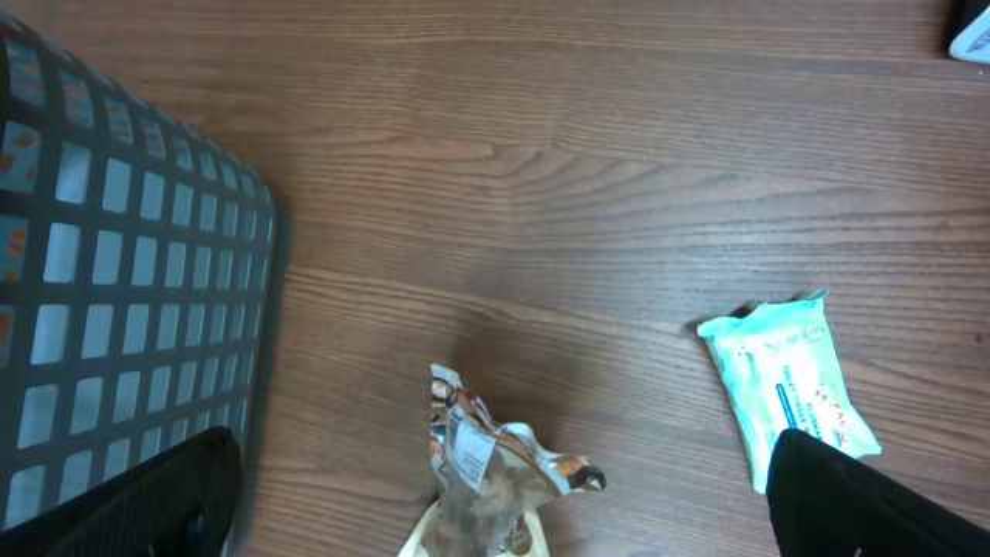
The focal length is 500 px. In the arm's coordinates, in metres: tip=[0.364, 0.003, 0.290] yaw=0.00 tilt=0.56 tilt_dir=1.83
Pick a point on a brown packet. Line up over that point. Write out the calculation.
Brown packet: pixel (489, 523)
Going straight down, the gripper lands at: (558, 357)
Offset right in the image ≈ -0.040 m
Offset up in the image ≈ -0.099 m
Image right, in the arm's axes = (cos(yaw), sin(yaw)) = (cos(0.00), sin(0.00)) = (1.000, 0.000)
Image up, in the arm's axes = (-sin(yaw), cos(yaw)) = (0.000, 1.000)
Move = offset right × image right + offset up × image up = -0.040 × (1.000, 0.000) + (-0.099) × (0.000, 1.000) = (-0.040, -0.099) m
New position = tip + move = (0.364, 0.003) + (-0.040, -0.099) = (0.324, -0.096) m
Length of the move = √((-0.040)² + (-0.099)²) = 0.107 m
Lined up before the move (within 0.02 m)? 0.107 ≥ 0.02, so no
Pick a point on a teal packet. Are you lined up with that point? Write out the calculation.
Teal packet: pixel (771, 347)
Going straight down, the gripper lands at: (558, 357)
Offset right in the image ≈ 0.140 m
Offset up in the image ≈ 0.011 m
Image right, in the arm's axes = (cos(yaw), sin(yaw)) = (cos(0.00), sin(0.00)) = (1.000, 0.000)
Image up, in the arm's axes = (-sin(yaw), cos(yaw)) = (0.000, 1.000)
Move = offset right × image right + offset up × image up = 0.140 × (1.000, 0.000) + 0.011 × (0.000, 1.000) = (0.140, 0.011) m
New position = tip + move = (0.364, 0.003) + (0.140, 0.011) = (0.504, 0.014) m
Length of the move = √(0.140² + 0.011²) = 0.140 m
Lined up (within 0.02 m)? 0.140 ≥ 0.02, so no
